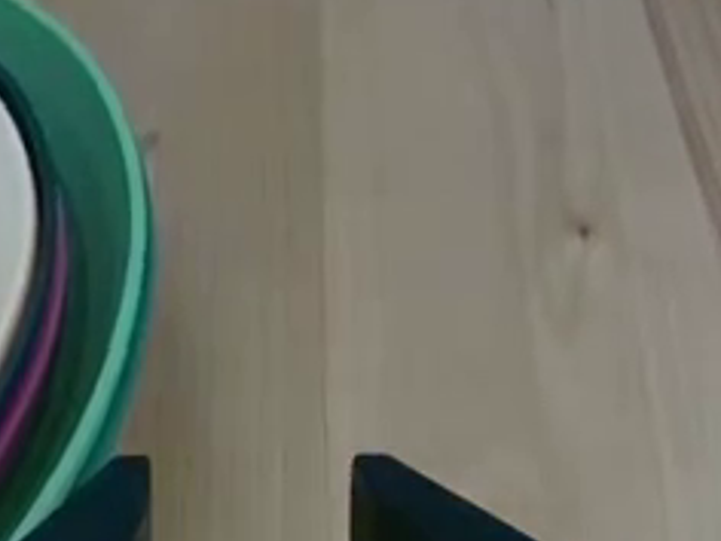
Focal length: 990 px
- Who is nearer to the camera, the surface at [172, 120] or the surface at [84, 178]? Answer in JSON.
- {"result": "surface at [84, 178]"}
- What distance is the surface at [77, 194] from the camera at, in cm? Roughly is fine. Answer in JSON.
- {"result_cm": 21}
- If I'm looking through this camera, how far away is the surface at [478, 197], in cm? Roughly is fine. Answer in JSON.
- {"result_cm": 28}
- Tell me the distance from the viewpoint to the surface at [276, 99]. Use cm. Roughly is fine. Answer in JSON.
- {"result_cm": 30}
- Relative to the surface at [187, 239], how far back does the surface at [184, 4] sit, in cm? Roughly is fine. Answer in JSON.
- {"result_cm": 6}
